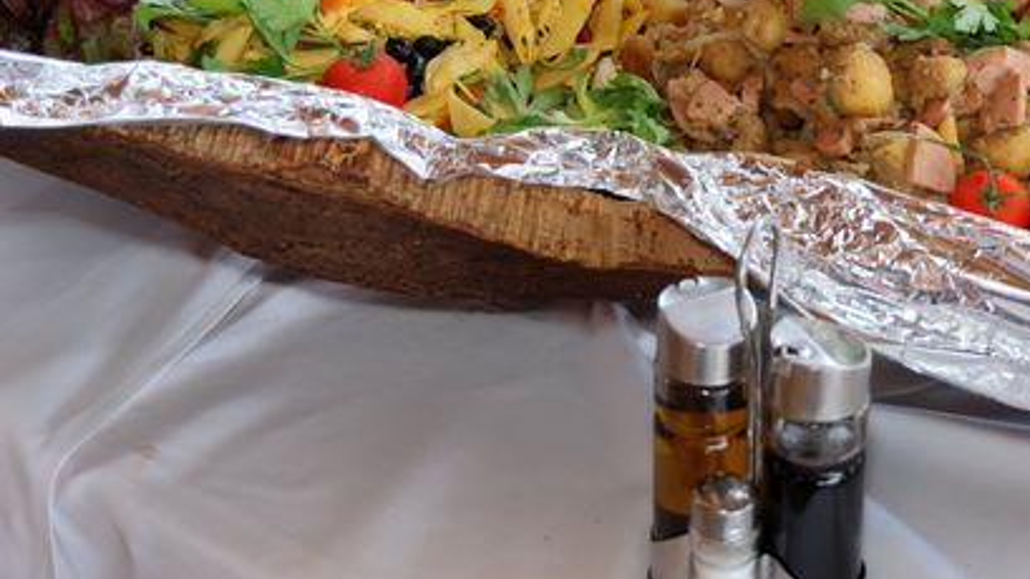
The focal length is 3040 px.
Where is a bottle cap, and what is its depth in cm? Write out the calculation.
Pixel: (698, 333)
Opposite edges: (693, 278), (706, 383)
Span in the image = √((706 - 693)² + (383 - 278)²) = 106 px
Actual span ≈ 4.1 cm
Depth = focal length × actual span / span in the image = 3040 × 4.1 / 106 = 117.6 cm
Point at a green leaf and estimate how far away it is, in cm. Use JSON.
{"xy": [280, 3], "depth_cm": 142.3}
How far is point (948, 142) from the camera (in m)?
1.350
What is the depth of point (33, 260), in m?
1.418
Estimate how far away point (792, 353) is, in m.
1.144
